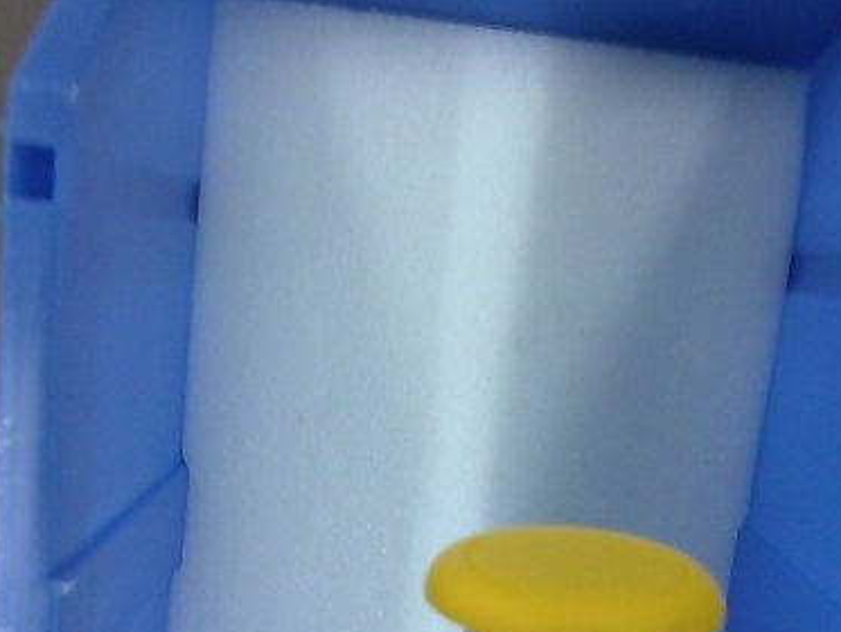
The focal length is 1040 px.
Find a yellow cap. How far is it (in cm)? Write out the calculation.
Pixel: (571, 606)
Edge pixels: (434, 604), (722, 604)
Apparent size = 722 - 434 = 288 px
Actual size ≈ 4.2 cm
Distance from the camera = focal length · actual size / apparent size = 1040 · 4.2 / 288 = 15.2 cm
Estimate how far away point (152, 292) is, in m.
0.263
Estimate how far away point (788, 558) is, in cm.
29.0
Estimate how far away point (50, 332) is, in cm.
20.0
